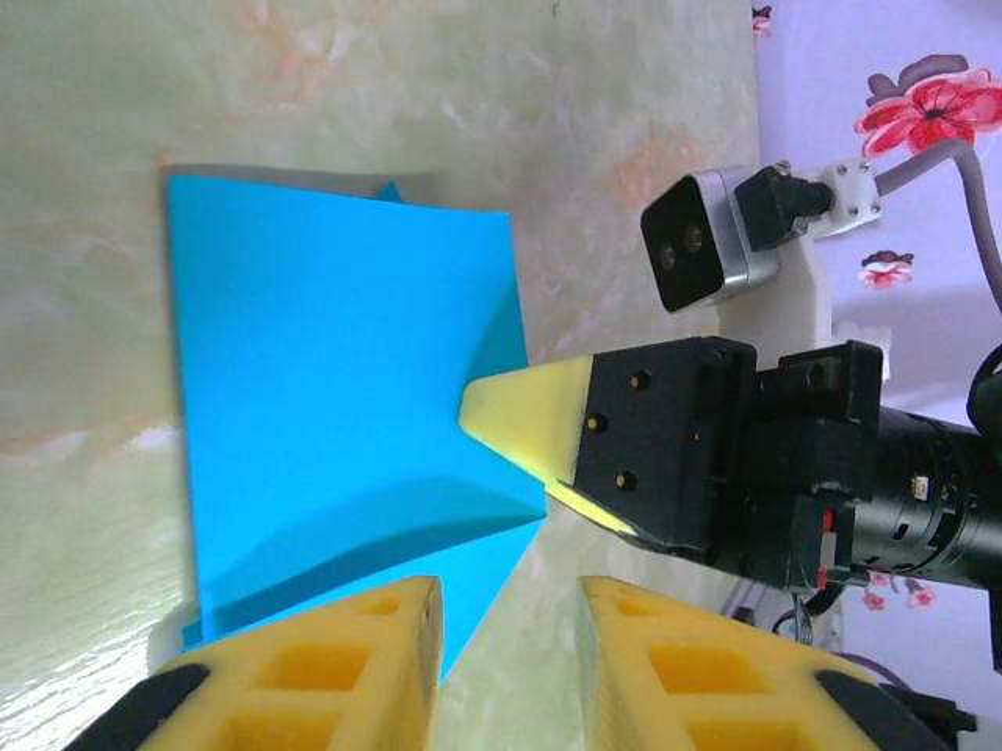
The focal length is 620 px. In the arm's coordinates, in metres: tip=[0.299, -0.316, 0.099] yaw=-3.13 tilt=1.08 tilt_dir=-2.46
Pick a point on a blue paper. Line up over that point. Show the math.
Blue paper: at (338, 316)
Spot straight below the gripper: (222, 514)
Gap right in the picture ≈ 0.027 m
Gap up in the picture ≈ 0.050 m
Picture right, in the arm's axes = (cos(yaw), sin(yaw)) = (cos(-3.13), sin(-3.13)) = (-1.000, -0.012)
Picture up, in the arm's axes = (-sin(yaw), cos(yaw)) = (0.012, -1.000)
Move = gap right * picture right + gap up * picture up = 0.027 * (-1.000, -0.012) + 0.050 * (0.012, -1.000) = (-0.026, -0.050) m
New position = tip + move = (0.299, -0.316) + (-0.026, -0.050) = (0.273, -0.366) m
Distance to move = sqrt((-0.026)^2 + (-0.050)^2) = 0.056 m
Already lined up (within 0.02 m)? 0.056 >= 0.02, so no
